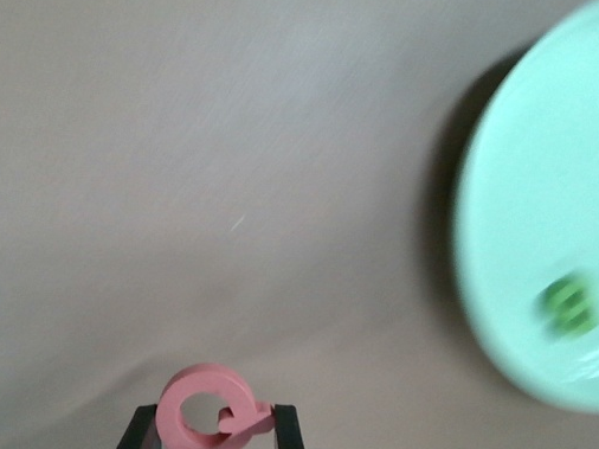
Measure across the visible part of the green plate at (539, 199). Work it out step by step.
Actual span ≈ 16.4 cm
Edge pixels: (537, 43), (537, 396)
Span in pixels = 396 - 43 = 353 px
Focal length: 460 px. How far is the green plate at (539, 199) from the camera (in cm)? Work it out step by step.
Depth = focal length · actual span / span in pixels = 460 · 16.4 / 353 = 21.4 cm
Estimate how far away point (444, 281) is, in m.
0.232
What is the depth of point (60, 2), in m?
0.187
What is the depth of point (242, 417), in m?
0.151
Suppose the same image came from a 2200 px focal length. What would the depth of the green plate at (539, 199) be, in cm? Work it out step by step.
Depth = focal length · actual span / span in pixels = 2200 · 16.4 / 353 = 102.2 cm
